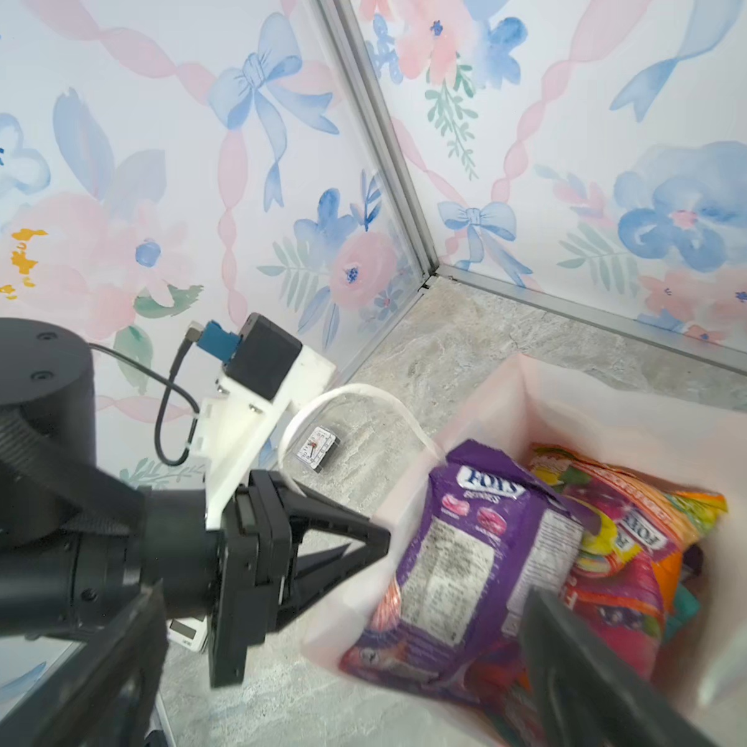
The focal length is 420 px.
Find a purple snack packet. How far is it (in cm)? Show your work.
Position in the image: (496, 543)
Endpoints: (417, 694), (525, 470)
Apparent span = √((525 − 417)² + (694 − 470)²) = 249 px
Physical span ≈ 14.0 cm
Depth = focal length × physical span / apparent span = 420 × 14.0 / 249 = 23.6 cm
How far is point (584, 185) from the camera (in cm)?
47.5
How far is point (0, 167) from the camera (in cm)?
39.5
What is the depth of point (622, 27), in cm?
35.3
